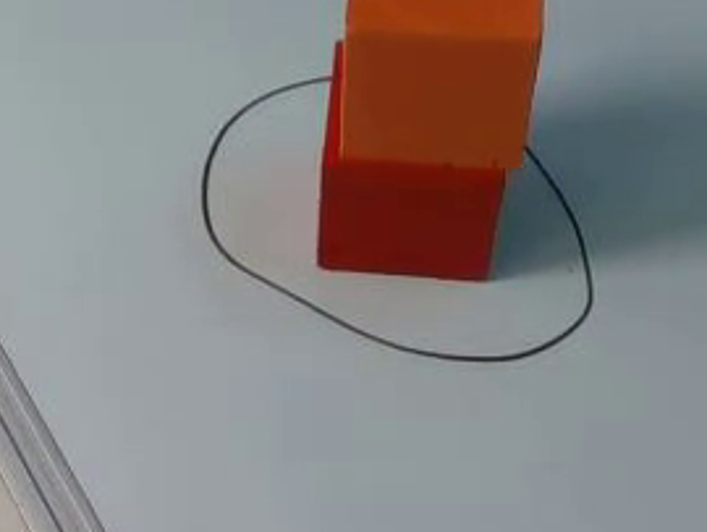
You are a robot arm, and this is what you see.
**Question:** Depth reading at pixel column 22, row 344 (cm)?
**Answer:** about 46.1 cm

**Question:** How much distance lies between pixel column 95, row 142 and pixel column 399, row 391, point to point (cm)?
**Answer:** about 13.3 cm

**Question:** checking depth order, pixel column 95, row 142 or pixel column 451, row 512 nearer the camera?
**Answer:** pixel column 451, row 512

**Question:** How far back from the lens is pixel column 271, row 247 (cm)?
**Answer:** about 48.6 cm

